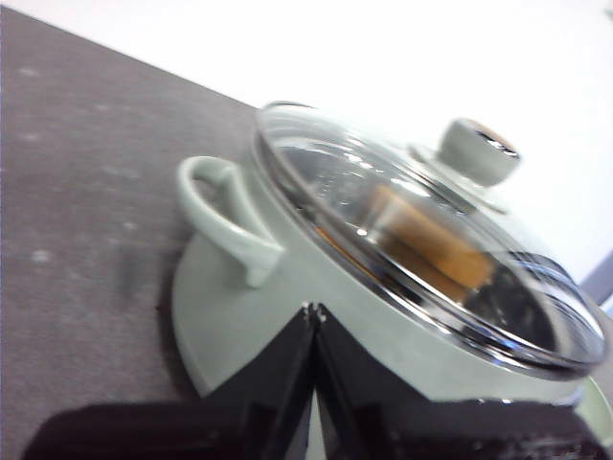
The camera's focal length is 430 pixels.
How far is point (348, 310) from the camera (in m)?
0.177
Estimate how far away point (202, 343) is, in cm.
22.9
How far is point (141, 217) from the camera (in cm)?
36.0
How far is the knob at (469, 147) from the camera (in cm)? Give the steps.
Actual size ≈ 4.1 cm
Opposite edges: (445, 133), (510, 173)
Apparent size = √((510 - 445)² + (173 - 133)²) = 76 px
Distance from the camera = focal length · actual size / apparent size = 430 · 4.1 / 76 = 23.2 cm
